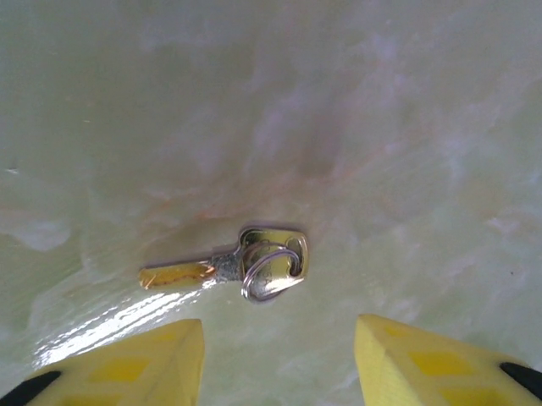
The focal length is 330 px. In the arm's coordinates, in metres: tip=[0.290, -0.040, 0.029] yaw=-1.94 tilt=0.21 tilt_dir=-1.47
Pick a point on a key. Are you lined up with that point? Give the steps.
Key: at (224, 266)
Going straight down, the gripper lands at: (267, 291)
Gap right in the picture ≈ -0.013 m
Gap up in the picture ≈ 0.011 m
Picture right, in the arm's axes = (cos(yaw), sin(yaw)) = (cos(-1.94), sin(-1.94)) = (-0.361, -0.933)
Picture up, in the arm's axes = (-sin(yaw), cos(yaw)) = (0.933, -0.361)
Move = gap right * picture right + gap up * picture up = -0.013 * (-0.361, -0.933) + 0.011 * (0.933, -0.361) = (0.015, 0.008) m
Target = tip + move = (0.290, -0.040) + (0.015, 0.008) = (0.305, -0.032) m
Distance to move = sqrt(0.015^2 + 0.008^2) = 0.017 m
Lined up (within 0.02 m)? 0.017 < 0.02, so yes
